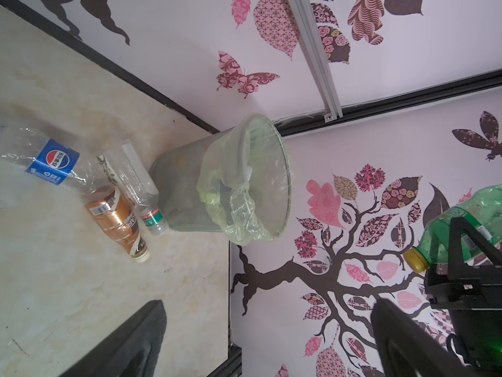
### Which way should the green bottle seen at (496, 211) slide to get closer to the centre of the photo, right or left?
Left

### Would the green bottle seen at (496, 211) survive a crop that discards the right half of the image?
No

